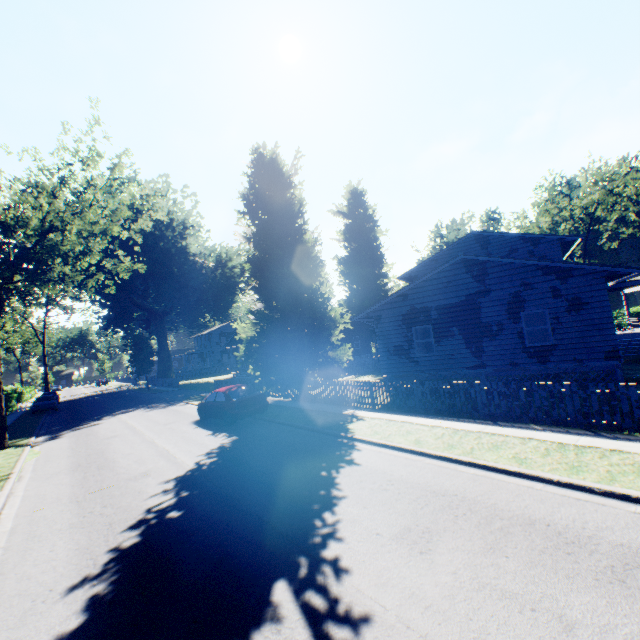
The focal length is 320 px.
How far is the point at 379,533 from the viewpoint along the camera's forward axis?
17.5 feet

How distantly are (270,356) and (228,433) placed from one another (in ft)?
17.8

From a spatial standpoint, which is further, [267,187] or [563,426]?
[267,187]

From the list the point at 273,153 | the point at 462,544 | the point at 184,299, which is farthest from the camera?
the point at 184,299

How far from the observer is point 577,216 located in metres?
43.3

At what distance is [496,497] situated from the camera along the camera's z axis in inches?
236

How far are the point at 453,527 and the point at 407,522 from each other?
74 centimetres

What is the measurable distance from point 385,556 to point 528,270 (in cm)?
1413

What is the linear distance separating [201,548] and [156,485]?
4049 millimetres

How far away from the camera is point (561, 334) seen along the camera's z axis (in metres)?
13.9

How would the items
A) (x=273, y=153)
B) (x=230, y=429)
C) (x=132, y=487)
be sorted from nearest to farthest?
1. (x=132, y=487)
2. (x=230, y=429)
3. (x=273, y=153)

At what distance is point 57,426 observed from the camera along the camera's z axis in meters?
21.9

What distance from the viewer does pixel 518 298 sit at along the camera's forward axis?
14711 millimetres

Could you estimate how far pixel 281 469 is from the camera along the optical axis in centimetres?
874

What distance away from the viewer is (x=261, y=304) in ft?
65.4

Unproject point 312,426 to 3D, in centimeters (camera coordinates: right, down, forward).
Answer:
(-29, 416, 1250)

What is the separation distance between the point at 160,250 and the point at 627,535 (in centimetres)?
4509

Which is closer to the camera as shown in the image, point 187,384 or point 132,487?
point 132,487

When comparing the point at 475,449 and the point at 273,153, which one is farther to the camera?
the point at 273,153

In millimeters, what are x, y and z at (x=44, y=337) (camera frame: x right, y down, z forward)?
(-47352, 3008, 55000)

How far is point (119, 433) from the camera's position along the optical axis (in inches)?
654

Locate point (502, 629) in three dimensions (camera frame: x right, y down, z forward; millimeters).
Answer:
(1946, 3300, 3412)

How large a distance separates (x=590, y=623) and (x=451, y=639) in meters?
1.46
